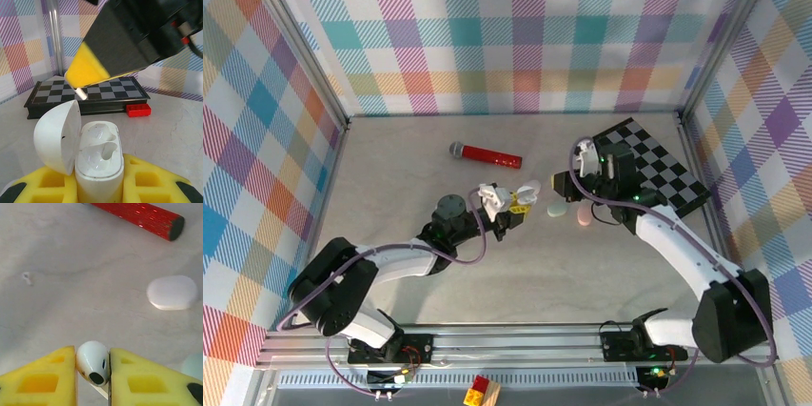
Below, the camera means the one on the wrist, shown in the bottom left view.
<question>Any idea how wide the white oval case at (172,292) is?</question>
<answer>6.0 cm</answer>
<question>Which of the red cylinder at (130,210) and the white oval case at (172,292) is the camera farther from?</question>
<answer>The red cylinder</answer>
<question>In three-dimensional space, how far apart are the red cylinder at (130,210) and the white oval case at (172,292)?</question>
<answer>15.2 cm</answer>
